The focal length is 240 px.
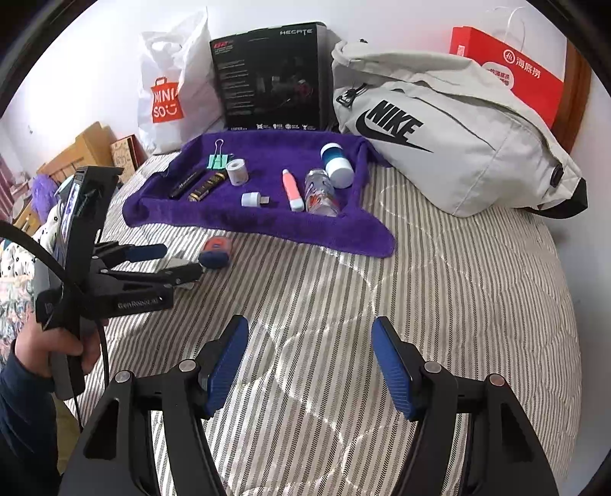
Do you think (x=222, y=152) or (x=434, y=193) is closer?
(x=434, y=193)

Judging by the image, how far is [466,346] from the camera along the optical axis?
183 millimetres

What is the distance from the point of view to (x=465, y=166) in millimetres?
214

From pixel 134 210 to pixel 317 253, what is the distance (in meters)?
0.293

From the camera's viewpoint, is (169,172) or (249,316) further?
(169,172)

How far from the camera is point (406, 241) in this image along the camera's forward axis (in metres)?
0.259

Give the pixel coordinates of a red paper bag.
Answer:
(508, 72)

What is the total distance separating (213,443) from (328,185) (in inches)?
11.63

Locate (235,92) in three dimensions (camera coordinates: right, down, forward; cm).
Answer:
(-15.0, -33.3, 36.5)

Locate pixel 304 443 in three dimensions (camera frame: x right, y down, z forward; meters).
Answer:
(-0.005, 0.148, 0.147)

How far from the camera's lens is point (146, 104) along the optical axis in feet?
1.116

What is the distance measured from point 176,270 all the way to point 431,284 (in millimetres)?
256

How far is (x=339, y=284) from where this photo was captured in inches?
9.15

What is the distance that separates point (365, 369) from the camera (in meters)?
0.182

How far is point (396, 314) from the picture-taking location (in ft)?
0.689

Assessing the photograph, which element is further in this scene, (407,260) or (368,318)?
(407,260)

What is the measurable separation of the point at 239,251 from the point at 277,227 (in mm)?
53

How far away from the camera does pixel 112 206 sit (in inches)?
14.08
